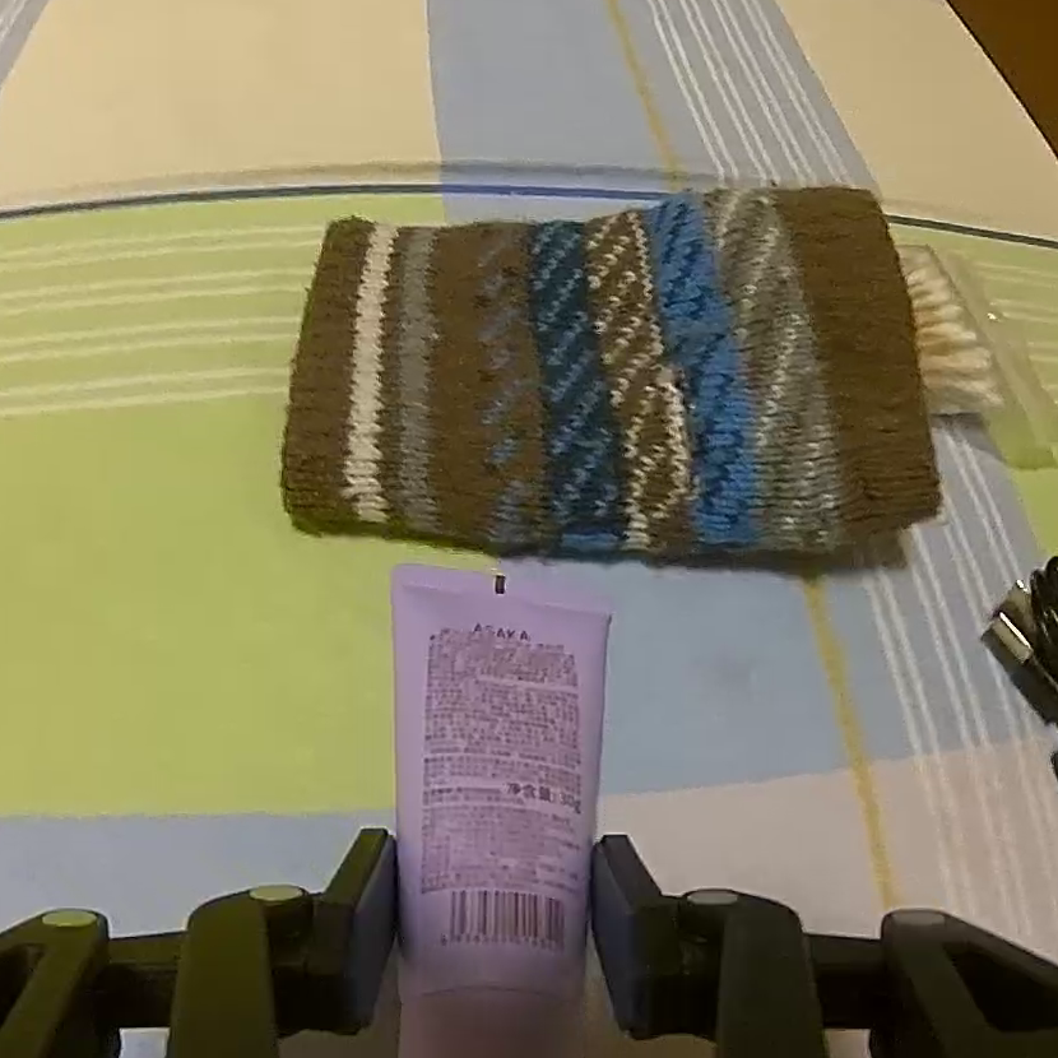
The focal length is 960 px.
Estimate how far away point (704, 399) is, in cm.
19.4
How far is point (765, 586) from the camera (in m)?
0.21
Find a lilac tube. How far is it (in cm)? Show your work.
Location: (499, 658)
Edges: (398, 839), (593, 839)
Apparent size = 593 - 398 = 195 px
Physical size: about 3.2 cm
Distance = focal length * physical size / apparent size = 960 * 3.2 / 195 = 15.8 cm
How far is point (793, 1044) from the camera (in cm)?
7.1
